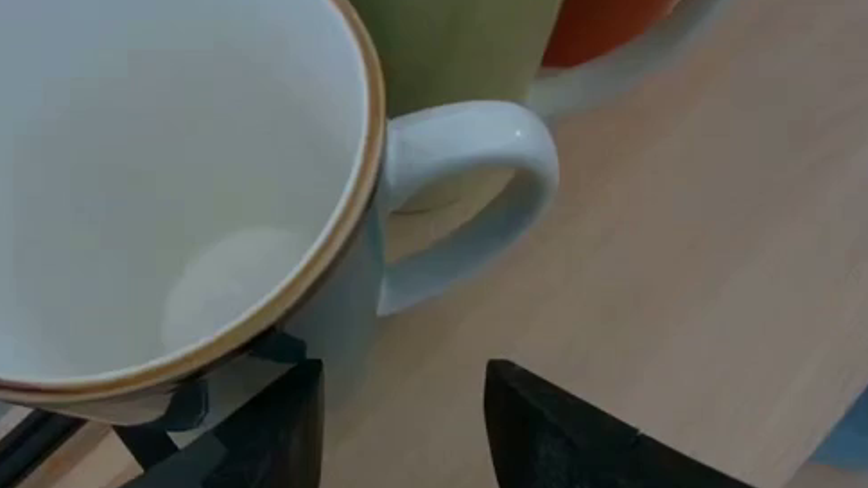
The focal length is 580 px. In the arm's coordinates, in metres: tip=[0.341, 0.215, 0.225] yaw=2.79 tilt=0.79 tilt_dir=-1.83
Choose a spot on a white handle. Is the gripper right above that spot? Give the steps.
White handle: at (454, 139)
Where the gripper would land: (419, 458)
Offset right in the image ≈ 0.008 m
Offset up in the image ≈ 0.036 m
Image right, in the arm's axes = (cos(yaw), sin(yaw)) = (cos(2.79), sin(2.79)) = (-0.939, 0.344)
Image up, in the arm's axes = (-sin(yaw), cos(yaw)) = (-0.344, -0.939)
Move = offset right × image right + offset up × image up = 0.008 × (-0.939, 0.344) + 0.036 × (-0.344, -0.939) = (-0.020, -0.031) m
Goal = tip + move = (0.341, 0.215) + (-0.020, -0.031) = (0.321, 0.184) m
Distance to move = √((-0.020)² + (-0.031)²) = 0.037 m
Lined up (within 0.02 m)? 0.037 ≥ 0.02, so no
